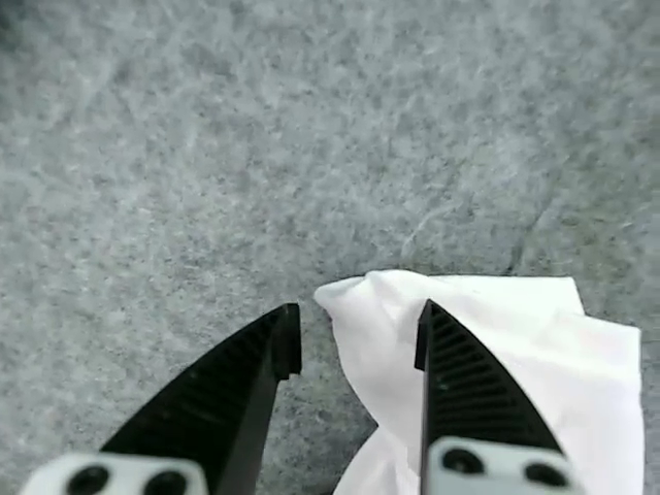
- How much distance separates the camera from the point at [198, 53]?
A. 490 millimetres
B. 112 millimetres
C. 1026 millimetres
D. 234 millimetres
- B
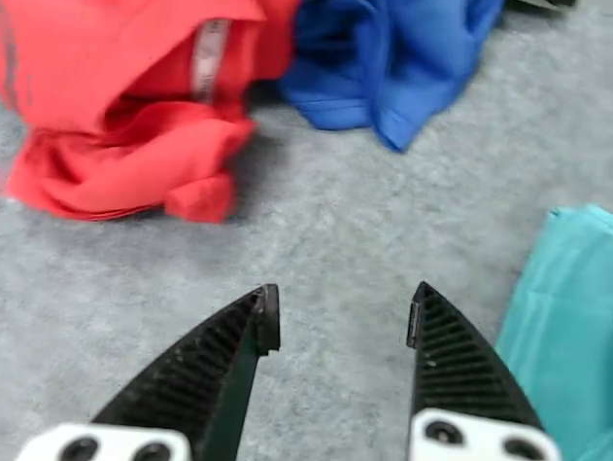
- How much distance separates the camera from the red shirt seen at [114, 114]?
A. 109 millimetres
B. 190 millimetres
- B
